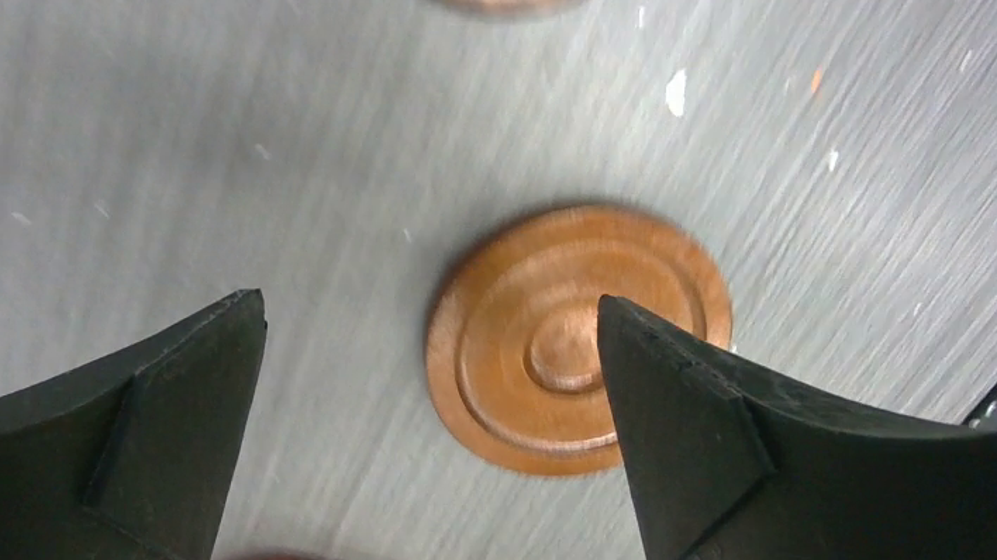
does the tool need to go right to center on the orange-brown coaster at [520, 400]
yes
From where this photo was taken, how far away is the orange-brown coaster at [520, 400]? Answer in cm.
about 22.0 cm
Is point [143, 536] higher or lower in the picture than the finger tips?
lower
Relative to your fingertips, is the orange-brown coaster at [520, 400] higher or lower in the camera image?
lower
